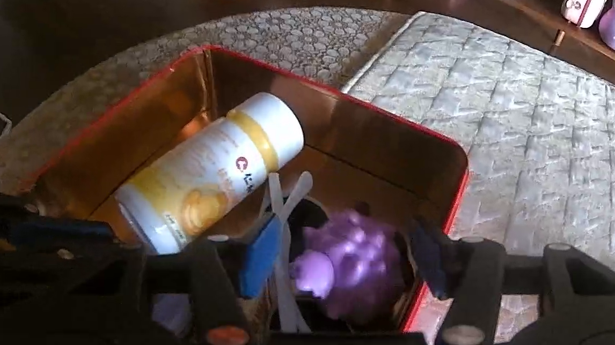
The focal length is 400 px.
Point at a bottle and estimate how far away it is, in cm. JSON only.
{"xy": [201, 178], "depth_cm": 18.8}
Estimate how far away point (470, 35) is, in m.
0.406
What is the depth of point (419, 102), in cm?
33.2
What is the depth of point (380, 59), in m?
0.364
